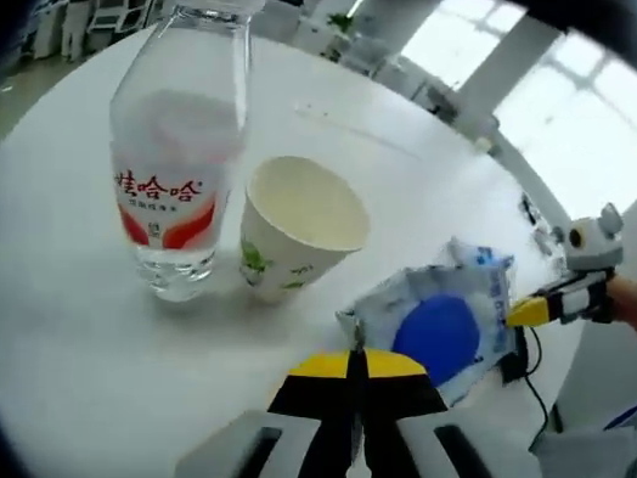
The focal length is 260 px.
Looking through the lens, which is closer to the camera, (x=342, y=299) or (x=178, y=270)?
(x=178, y=270)

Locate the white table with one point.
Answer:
(57, 304)

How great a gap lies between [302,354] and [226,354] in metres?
0.051

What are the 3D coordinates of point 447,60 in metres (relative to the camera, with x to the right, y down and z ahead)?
(1.630, -2.397, 2.488)

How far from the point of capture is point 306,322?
0.585 feet

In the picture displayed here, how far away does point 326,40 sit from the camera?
7.696 feet

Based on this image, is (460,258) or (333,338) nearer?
(333,338)

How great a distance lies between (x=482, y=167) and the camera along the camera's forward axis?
886 millimetres

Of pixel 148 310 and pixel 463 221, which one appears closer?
pixel 148 310

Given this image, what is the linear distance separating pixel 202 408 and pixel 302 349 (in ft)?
0.258

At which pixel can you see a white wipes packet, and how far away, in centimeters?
[446,318], 16.9 centimeters

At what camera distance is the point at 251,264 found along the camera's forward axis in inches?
5.75

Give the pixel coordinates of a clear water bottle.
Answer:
[176, 146]

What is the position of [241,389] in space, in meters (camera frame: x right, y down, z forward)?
(-0.048, 0.089, 0.130)

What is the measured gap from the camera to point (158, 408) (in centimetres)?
10.0

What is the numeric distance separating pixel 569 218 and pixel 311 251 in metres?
2.479

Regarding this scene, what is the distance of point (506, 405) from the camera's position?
0.633 feet

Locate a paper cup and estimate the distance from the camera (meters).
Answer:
[298,226], 0.181 meters

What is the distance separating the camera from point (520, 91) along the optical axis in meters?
1.724

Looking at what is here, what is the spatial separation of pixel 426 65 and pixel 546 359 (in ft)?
12.549

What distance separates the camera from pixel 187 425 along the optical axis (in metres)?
0.102
